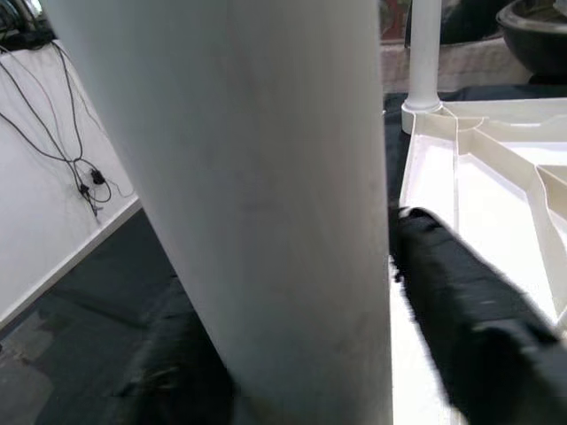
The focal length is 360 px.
- How much distance separates the camera from the surface at x=44, y=369, in cm?
= 24.4
- camera to the surface at x=459, y=133 distance pls
Use cm.
= 41.7
- Give the depth of the surface at x=105, y=348 relative to the camera. Use cm.
= 25.7
- How much distance separates the camera from the surface at x=163, y=127, in cm?
= 4.5
- Tell me if the surface at x=253, y=408 is nearer to the camera than 10 centimeters.
= yep
